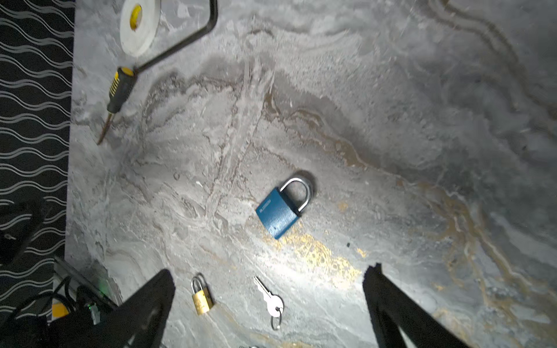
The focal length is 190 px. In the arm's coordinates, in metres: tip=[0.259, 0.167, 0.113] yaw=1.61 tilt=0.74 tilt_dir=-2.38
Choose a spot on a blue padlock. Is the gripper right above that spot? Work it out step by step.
Blue padlock: pixel (279, 213)
Spot straight below the gripper: (323, 232)
Gap right in the image ≈ -0.038 m
Gap up in the image ≈ 0.017 m
Image right, in the arm's axes = (cos(yaw), sin(yaw)) = (cos(1.61), sin(1.61)) = (-0.039, 0.999)
Image up, in the arm's axes = (-sin(yaw), cos(yaw)) = (-0.999, -0.039)
Move = gap right × image right + gap up × image up = -0.038 × (-0.039, 0.999) + 0.017 × (-0.999, -0.039) = (-0.016, -0.039) m
New position = tip + move = (0.259, 0.167) + (-0.016, -0.039) = (0.243, 0.128) m
Length of the move = √((-0.016)² + (-0.039)²) = 0.042 m
Lined up (within 0.02 m)? 0.042 ≥ 0.02, so no
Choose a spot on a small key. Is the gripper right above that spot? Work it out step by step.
Small key: pixel (275, 305)
Spot straight below the gripper: (323, 232)
Gap right in the image ≈ -0.052 m
Gap up in the image ≈ -0.077 m
Image right, in the arm's axes = (cos(yaw), sin(yaw)) = (cos(1.61), sin(1.61)) = (-0.039, 0.999)
Image up, in the arm's axes = (-sin(yaw), cos(yaw)) = (-0.999, -0.039)
Move = gap right × image right + gap up × image up = -0.052 × (-0.039, 0.999) + (-0.077) × (-0.999, -0.039) = (0.079, -0.049) m
New position = tip + move = (0.259, 0.167) + (0.079, -0.049) = (0.338, 0.118) m
Length of the move = √(0.079² + (-0.049)²) = 0.093 m
Lined up (within 0.02 m)? 0.093 ≥ 0.02, so no
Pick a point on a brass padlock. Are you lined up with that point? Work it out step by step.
Brass padlock: pixel (202, 297)
Spot straight below the gripper: (323, 232)
Gap right in the image ≈ -0.154 m
Gap up in the image ≈ -0.092 m
Image right, in the arm's axes = (cos(yaw), sin(yaw)) = (cos(1.61), sin(1.61)) = (-0.039, 0.999)
Image up, in the arm's axes = (-sin(yaw), cos(yaw)) = (-0.999, -0.039)
Move = gap right × image right + gap up × image up = -0.154 × (-0.039, 0.999) + (-0.092) × (-0.999, -0.039) = (0.098, -0.150) m
New position = tip + move = (0.259, 0.167) + (0.098, -0.150) = (0.357, 0.017) m
Length of the move = √(0.098² + (-0.150)²) = 0.179 m
Lined up (within 0.02 m)? 0.179 ≥ 0.02, so no
